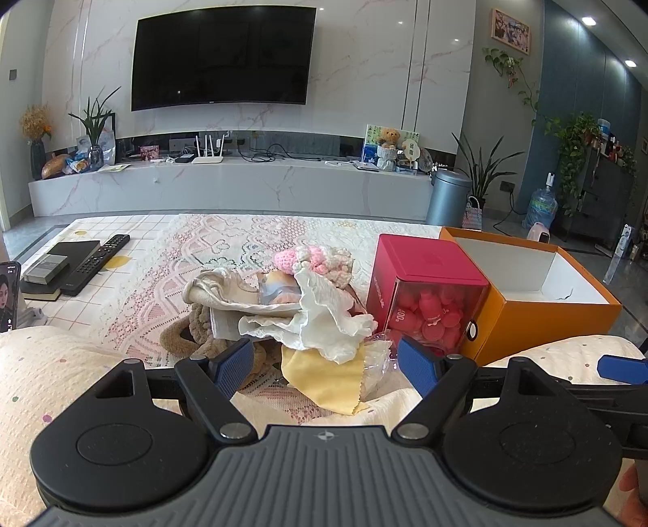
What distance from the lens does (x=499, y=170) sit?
2137 mm

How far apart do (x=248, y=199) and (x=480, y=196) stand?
1.660m

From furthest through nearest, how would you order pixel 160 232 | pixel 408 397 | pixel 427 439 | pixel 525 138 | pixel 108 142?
pixel 525 138 → pixel 108 142 → pixel 160 232 → pixel 408 397 → pixel 427 439

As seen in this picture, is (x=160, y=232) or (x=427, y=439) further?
(x=160, y=232)

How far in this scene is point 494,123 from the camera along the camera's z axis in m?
1.923

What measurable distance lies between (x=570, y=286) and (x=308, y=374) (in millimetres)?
503

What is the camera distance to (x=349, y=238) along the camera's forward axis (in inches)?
25.98

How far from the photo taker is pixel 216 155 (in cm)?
182.2

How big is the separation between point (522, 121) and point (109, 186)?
3.170 metres

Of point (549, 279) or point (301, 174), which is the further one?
point (301, 174)

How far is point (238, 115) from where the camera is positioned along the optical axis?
1.756 meters

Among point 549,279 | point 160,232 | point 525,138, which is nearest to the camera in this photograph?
point 549,279

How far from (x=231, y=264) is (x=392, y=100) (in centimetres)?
182.1

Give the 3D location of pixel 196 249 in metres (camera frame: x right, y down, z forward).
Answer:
(-0.254, -0.042, 0.561)

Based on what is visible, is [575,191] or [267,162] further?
[575,191]

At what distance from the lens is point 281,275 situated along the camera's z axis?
378 mm

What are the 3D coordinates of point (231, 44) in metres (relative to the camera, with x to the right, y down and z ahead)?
(-0.575, -1.387, 1.425)

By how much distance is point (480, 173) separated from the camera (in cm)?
196.7

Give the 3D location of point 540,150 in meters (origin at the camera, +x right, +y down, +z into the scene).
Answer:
(1.882, -1.053, 2.026)

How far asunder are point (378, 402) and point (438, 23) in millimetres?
2344

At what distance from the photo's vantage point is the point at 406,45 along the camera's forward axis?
5.230 feet

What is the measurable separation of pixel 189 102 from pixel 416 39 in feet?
5.157

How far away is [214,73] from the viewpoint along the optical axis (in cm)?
151.4
